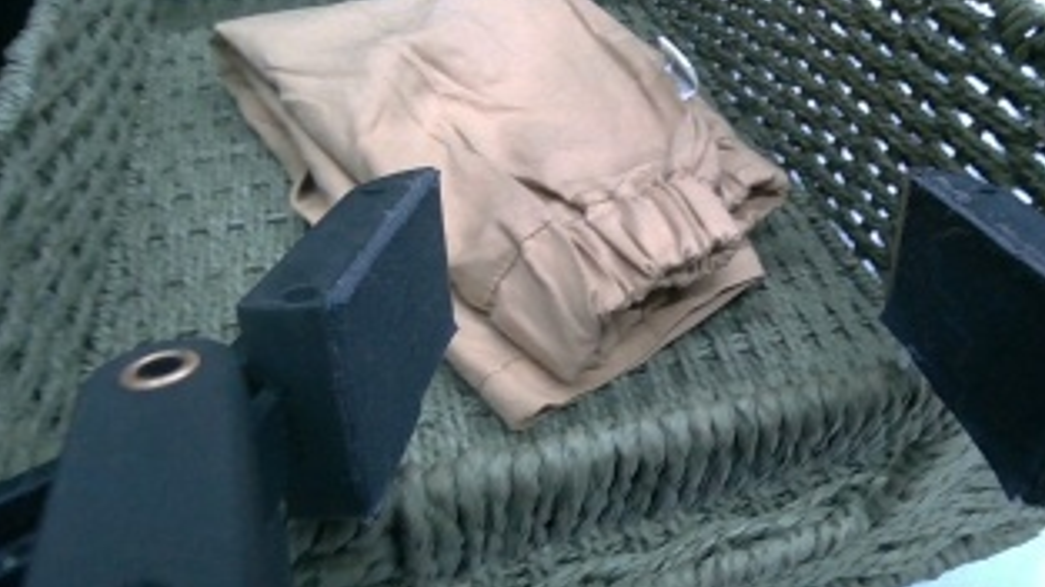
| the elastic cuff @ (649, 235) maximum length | 4.7 centimeters |
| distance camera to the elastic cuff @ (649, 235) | 21.4 centimeters |
